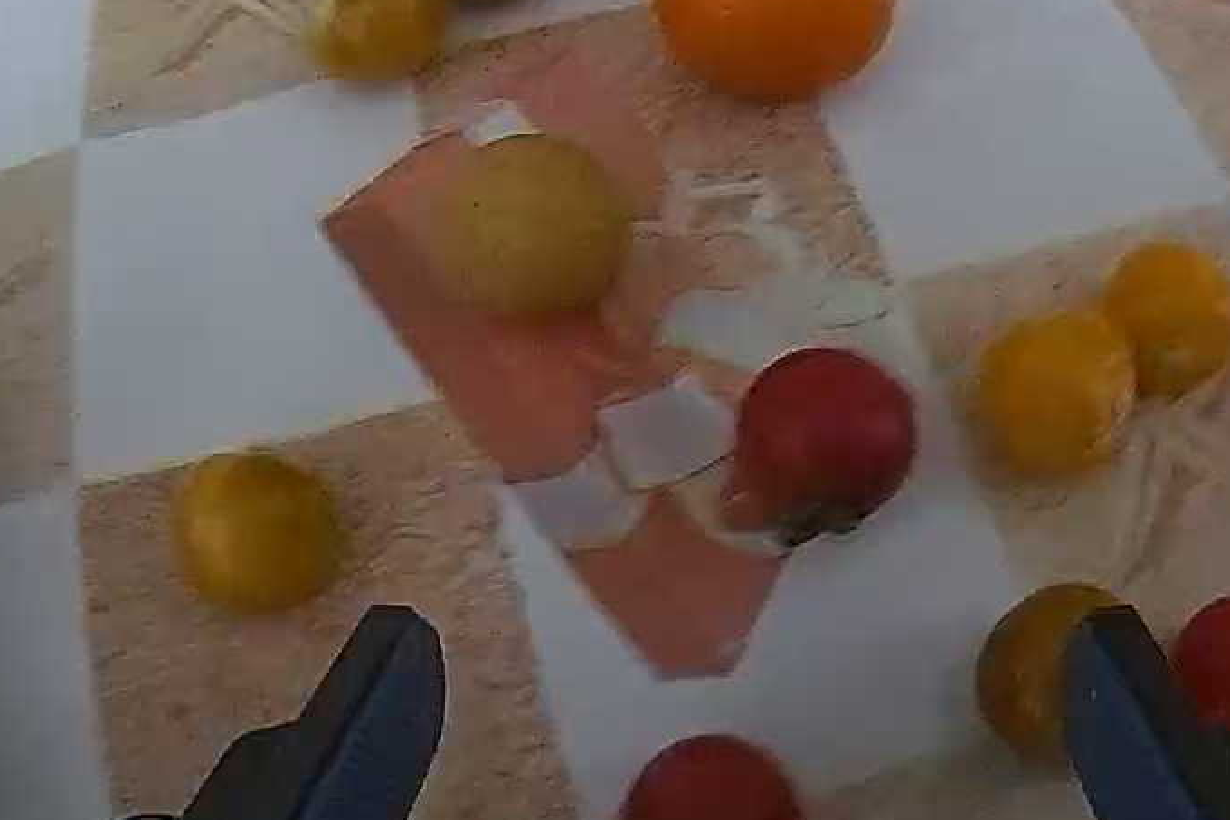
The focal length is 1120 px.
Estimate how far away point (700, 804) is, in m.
0.114
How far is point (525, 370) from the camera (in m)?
0.157
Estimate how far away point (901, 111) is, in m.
0.183
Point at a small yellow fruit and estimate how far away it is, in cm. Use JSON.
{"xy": [1182, 308], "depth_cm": 14.8}
